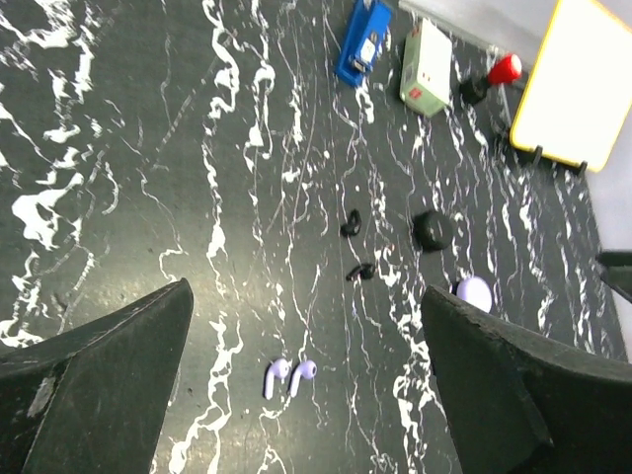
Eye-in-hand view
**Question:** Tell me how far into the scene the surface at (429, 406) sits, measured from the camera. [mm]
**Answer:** About 401 mm

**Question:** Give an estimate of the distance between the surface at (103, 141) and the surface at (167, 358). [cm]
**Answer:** About 22.9 cm

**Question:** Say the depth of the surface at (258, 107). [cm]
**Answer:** About 37.4 cm

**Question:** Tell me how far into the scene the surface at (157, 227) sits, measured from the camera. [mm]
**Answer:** About 299 mm

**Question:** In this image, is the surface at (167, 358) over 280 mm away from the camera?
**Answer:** No

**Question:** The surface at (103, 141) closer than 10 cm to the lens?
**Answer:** No

